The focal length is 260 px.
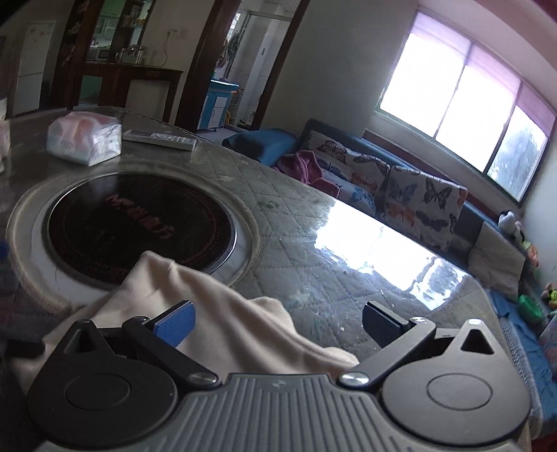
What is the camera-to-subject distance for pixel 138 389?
4.6cm

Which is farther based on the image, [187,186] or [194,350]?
[187,186]

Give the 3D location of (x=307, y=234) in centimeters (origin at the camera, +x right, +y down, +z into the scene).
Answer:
(4.0, -1.2, 36.0)

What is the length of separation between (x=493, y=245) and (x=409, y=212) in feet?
2.572

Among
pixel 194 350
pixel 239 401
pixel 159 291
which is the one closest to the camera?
pixel 239 401

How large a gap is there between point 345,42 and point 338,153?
35.27 inches

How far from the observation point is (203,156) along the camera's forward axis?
471mm

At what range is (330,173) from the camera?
1.550 m

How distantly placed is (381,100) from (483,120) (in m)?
1.130

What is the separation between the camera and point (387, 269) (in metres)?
0.363

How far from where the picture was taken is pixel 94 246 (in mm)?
203

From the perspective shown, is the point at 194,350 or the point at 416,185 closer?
the point at 194,350

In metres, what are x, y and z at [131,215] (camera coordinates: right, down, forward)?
(-0.168, -0.031, 0.260)

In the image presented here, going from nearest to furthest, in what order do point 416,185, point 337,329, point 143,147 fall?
point 337,329 → point 143,147 → point 416,185

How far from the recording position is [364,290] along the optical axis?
298 millimetres

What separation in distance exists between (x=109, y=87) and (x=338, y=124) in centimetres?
175.6

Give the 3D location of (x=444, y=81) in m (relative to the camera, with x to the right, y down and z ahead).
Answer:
(1.619, -1.583, 1.787)

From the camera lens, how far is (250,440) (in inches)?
1.47

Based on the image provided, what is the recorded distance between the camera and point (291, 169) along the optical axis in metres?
1.386

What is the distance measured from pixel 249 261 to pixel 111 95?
78.15 inches

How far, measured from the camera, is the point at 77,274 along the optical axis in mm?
170

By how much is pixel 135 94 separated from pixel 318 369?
284.2 cm

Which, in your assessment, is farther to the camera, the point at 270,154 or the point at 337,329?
the point at 270,154
